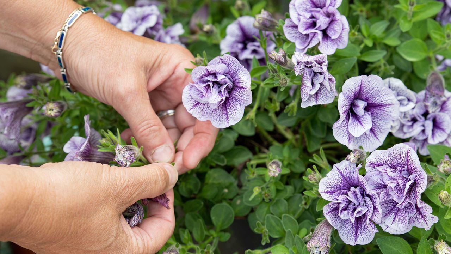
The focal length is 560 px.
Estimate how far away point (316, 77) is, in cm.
44.0
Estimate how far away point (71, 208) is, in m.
0.40
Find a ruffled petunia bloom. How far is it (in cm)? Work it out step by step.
Position in the image: (399, 189)
Edge pixels: (387, 150), (411, 228)
Size in the image = sqrt((411 - 387)**2 + (228 - 150)**2) = 82 px
True size ~ 6.2 cm
Distance from the camera = focal length * true size / size in the image = 560 * 6.2 / 82 = 42.3 cm
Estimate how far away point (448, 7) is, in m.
0.56
